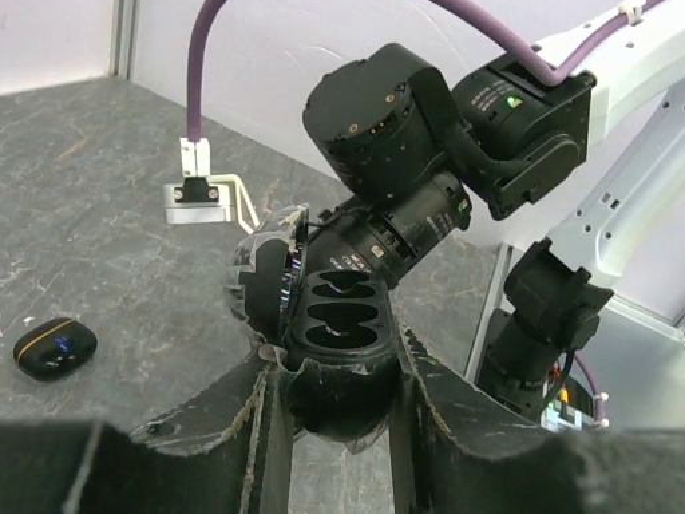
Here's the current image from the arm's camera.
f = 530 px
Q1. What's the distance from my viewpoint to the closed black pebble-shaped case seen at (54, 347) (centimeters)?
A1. 38.8 cm

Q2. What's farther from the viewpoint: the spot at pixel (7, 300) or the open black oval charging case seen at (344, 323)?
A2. The spot at pixel (7, 300)

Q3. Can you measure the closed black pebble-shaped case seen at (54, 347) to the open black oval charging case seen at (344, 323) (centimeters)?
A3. 33.3 cm

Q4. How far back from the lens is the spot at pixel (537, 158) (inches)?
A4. 11.3 in

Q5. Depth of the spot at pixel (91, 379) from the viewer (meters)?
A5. 0.401 m

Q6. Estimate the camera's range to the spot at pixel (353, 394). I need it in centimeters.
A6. 9.3 cm

